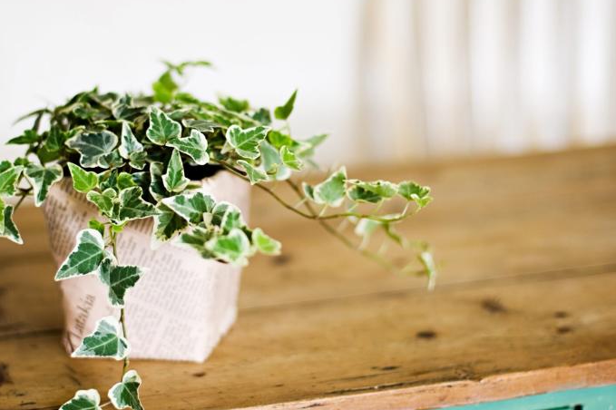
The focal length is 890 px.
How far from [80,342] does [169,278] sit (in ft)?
0.42

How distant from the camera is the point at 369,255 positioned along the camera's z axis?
2.54 ft

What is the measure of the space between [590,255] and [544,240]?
0.06 m

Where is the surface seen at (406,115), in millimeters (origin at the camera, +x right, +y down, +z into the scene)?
(186, -168, 1689)

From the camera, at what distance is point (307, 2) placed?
173 centimetres

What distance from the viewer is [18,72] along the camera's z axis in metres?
1.59

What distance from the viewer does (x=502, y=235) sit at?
1.12 m

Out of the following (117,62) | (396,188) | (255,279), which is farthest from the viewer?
(117,62)

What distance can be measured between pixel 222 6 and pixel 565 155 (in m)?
0.70

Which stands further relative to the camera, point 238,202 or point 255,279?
point 255,279

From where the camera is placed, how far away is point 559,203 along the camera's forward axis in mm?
1205

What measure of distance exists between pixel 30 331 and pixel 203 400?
24 centimetres

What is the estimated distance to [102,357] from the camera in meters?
0.81

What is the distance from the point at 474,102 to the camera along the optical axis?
1780 mm

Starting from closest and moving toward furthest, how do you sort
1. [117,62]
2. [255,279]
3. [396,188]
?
[396,188] → [255,279] → [117,62]

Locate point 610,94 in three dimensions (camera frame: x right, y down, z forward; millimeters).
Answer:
(595, -217, 1790)

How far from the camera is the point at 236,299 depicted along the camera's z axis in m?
0.91

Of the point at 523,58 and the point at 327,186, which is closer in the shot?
the point at 327,186

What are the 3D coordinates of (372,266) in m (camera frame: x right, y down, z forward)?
(0.07, 0.07, 1.03)

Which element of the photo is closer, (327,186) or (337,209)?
(327,186)

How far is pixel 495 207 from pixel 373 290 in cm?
31

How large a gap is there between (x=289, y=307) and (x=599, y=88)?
1.27m

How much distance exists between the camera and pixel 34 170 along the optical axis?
727mm
